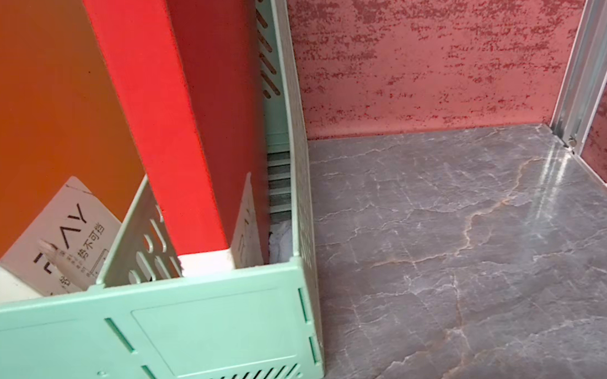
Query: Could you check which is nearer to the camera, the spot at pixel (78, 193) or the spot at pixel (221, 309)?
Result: the spot at pixel (221, 309)
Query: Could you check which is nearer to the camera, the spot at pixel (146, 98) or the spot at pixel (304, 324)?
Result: the spot at pixel (146, 98)
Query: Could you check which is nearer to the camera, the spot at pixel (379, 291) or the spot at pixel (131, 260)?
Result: the spot at pixel (131, 260)
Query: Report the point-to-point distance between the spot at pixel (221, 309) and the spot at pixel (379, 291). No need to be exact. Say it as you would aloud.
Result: twelve centimetres
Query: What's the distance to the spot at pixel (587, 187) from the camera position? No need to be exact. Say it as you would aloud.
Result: thirty-one centimetres
